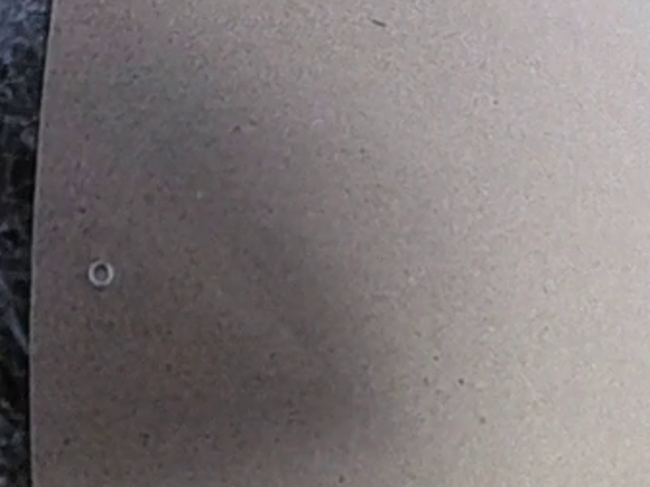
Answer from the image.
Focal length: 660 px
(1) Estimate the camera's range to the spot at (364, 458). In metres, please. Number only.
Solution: 0.124
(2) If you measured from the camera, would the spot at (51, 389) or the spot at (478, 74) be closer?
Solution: spot at (51, 389)
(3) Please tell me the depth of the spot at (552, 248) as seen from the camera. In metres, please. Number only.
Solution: 0.161
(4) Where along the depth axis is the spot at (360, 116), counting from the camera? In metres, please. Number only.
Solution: 0.131
